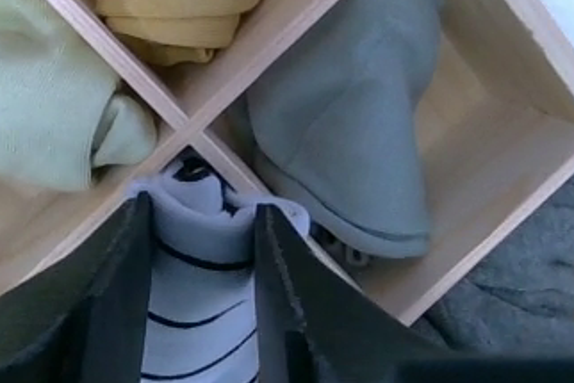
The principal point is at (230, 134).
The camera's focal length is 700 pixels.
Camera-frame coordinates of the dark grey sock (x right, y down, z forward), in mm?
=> (88, 42, 200)
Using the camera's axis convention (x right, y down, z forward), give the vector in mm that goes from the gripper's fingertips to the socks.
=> (-1, 25, 4)
